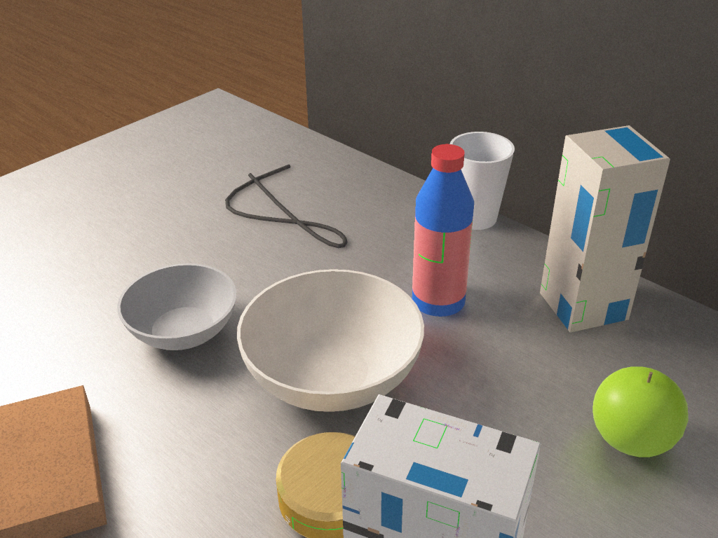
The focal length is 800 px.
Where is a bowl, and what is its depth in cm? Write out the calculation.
Location: (330, 338)
Edges: (238, 340), (422, 340)
Apparent span = 422 - 238 = 184 px
True span ~ 16.6 cm
Depth = focal length * true span / apparent span = 800 * 16.6 / 184 = 72.2 cm
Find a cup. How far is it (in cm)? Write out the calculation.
Location: (485, 174)
Edges: (478, 131), (499, 211)
Apparent span = sqrt((499 - 478)**2 + (211 - 131)**2) = 83 px
True span ~ 9.6 cm
Depth = focal length * true span / apparent span = 800 * 9.6 / 83 = 92.5 cm
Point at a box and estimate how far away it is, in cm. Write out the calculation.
Location: (601, 225)
Edges: (588, 328), (621, 127)
Apparent span = sqrt((621 - 588)**2 + (328 - 127)**2) = 204 px
True span ~ 19.9 cm
Depth = focal length * true span / apparent span = 800 * 19.9 / 204 = 78.0 cm
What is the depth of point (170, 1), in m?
4.076
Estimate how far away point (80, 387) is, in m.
0.703
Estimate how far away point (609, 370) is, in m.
0.753
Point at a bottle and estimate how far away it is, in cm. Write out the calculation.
Location: (442, 235)
Edges: (414, 228), (471, 232)
Apparent span = sqrt((471 - 414)**2 + (232 - 228)**2) = 57 px
True span ~ 5.5 cm
Depth = focal length * true span / apparent span = 800 * 5.5 / 57 = 77.2 cm
